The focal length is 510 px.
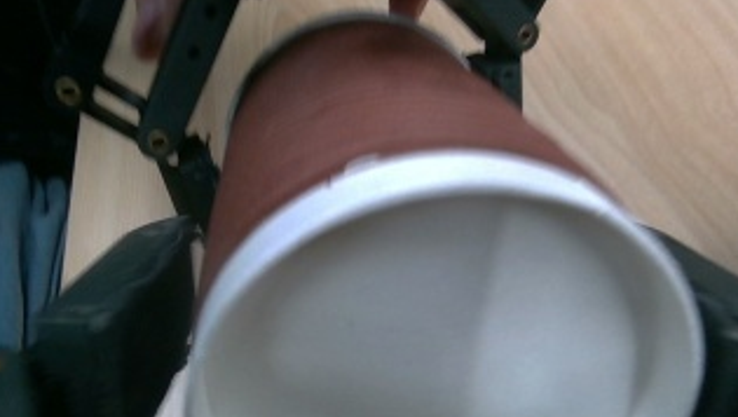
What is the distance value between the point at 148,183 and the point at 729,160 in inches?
10.03

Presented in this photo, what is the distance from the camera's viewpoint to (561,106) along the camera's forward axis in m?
0.235

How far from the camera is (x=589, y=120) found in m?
0.228

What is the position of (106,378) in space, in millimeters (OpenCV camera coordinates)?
(-33, 21, 62)

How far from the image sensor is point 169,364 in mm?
77

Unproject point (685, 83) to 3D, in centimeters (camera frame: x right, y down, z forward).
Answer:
(14.0, -5.5, 23.1)

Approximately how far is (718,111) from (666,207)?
2.21 inches

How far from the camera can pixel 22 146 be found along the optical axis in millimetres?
289

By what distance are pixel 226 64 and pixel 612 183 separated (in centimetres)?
20.7

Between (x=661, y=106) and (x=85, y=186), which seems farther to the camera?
(x=85, y=186)

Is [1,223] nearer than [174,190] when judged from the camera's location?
No

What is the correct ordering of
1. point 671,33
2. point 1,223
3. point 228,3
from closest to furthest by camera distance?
point 228,3
point 1,223
point 671,33

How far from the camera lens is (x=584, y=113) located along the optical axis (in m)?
0.231

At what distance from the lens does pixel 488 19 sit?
5.40 inches

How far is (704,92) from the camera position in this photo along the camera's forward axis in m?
0.227

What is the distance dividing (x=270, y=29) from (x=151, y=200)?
0.124m

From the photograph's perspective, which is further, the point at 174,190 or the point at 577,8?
the point at 577,8

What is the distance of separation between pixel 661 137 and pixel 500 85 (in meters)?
0.110

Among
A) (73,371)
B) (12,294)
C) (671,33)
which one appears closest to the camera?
(73,371)

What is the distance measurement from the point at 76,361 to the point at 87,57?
0.281 ft

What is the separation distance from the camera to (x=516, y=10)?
0.139 m

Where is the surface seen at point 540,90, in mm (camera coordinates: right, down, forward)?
(79, -55, 241)

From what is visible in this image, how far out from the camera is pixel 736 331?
0.065m
